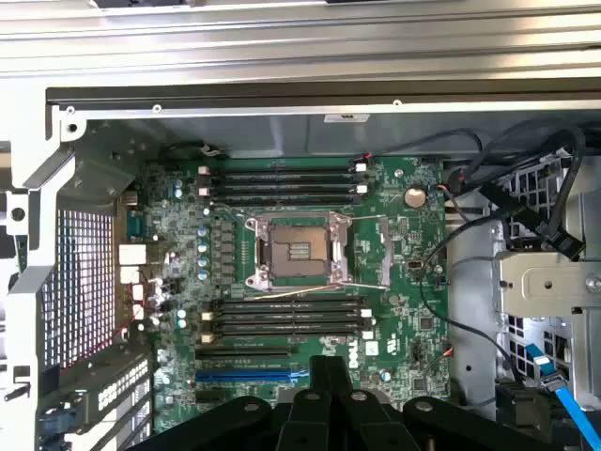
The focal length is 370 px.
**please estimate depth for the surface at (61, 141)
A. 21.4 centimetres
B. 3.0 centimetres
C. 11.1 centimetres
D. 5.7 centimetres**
A

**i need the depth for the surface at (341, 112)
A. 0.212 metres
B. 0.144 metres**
A

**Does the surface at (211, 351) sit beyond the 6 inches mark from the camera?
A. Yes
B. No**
A

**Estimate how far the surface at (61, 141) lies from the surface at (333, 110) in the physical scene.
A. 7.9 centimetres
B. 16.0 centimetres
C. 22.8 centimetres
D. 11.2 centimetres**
B

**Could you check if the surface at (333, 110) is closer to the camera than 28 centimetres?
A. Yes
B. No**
A

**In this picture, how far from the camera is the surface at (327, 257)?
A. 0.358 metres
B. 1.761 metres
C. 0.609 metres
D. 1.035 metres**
A

